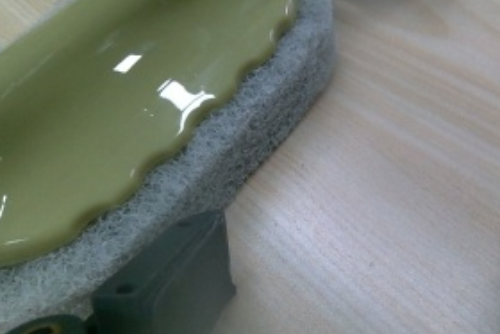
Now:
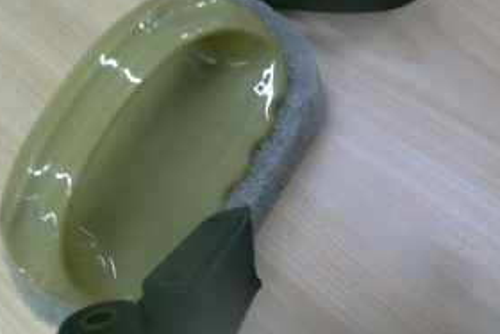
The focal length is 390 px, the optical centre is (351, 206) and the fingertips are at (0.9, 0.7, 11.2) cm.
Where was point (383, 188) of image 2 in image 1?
[403, 159]
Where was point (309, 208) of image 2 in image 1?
[306, 176]
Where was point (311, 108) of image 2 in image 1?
[322, 48]
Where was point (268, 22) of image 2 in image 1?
out of view
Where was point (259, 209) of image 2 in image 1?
[239, 160]
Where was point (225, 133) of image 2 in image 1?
[210, 43]
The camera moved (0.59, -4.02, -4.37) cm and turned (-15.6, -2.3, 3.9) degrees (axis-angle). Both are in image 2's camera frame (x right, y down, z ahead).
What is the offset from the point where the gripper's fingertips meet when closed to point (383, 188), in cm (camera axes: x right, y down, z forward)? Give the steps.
In image 1: (403, 159)
Lens distortion: small
Without the rotation = (403, 159) rotated by (15.6, 2.3, -3.9) degrees = (416, 40)
Disparity in y = 40 - 188 = -148 px
Pixels from centre = 40 - 206 = -166 px
Depth = (focal length * move down - pixels from centre * move ahead) / disparity = (390 * (-4.02) - (-166) * (-4.37)) / (-148) = (-1567.8 - 725.42) / (-148) = -2293.22 / (-148) = 15.5 cm
Right of the camera = (x - centre x) * depth / focal length = (383 - 351) * 15.5 / 390 = 1.3 cm
Down from the camera = (y - centre y) * depth / focal length = (188 - 206) * 15.5 / 390 = -0.7 cm
Offset = (right, down, depth) - fingertips = (1.3, -0.7, 15.5) - (0.9, 0.7, 11.2) = (0.4, -1.4, 4.3) cm
If I closed now, would that point be between the fingertips? no
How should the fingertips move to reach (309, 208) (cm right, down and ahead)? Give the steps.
In image 1: (306, 176)
Lens distortion: small
Without the rotation = (306, 176) rotated by (15.6, 2.3, -3.9) degrees = (314, 67)
Disparity in y = 67 - 208 = -141 px
Pixels from centre = 67 - 206 = -139 px
Depth = (focal length * move down - pixels from centre * move ahead) / disparity = (390 * (-4.02) - (-139) * (-4.37)) / (-141) = (-1567.8 - 607.43) / (-141) = -2175.23 / (-141) = 15.4 cm
Right of the camera = (x - centre x) * depth / focal length = (309 - 351) * 15.4 / 390 = -1.7 cm
Down from the camera = (y - centre y) * depth / focal length = (208 - 206) * 15.4 / 390 = 0.1 cm
Offset = (right, down, depth) - fingertips = (-1.7, 0.1, 15.4) - (0.9, 0.7, 11.2) = (-2.6, -0.6, 4.2) cm
If I closed now, would that point be between the fingertips? no
